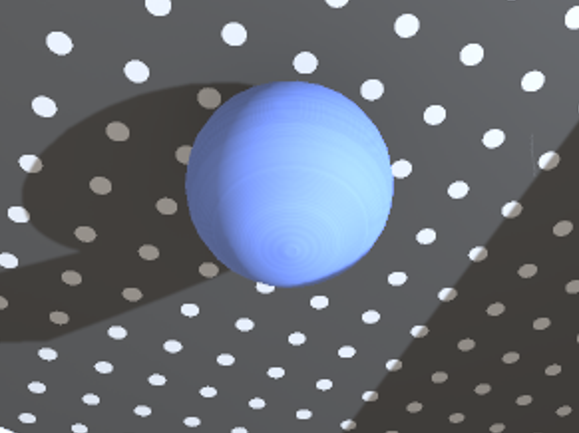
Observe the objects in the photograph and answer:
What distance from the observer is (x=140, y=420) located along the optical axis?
21.0cm

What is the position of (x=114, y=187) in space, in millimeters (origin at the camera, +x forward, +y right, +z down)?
(158, -39, -7)

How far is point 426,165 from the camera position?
0.154 m

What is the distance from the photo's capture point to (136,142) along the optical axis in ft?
0.494

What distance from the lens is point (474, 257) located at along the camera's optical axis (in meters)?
0.171

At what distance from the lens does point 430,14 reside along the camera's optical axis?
133mm

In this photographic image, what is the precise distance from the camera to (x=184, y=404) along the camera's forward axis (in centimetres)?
20.6

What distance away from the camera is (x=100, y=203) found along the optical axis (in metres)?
0.161

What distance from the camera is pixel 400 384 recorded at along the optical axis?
20.2 centimetres
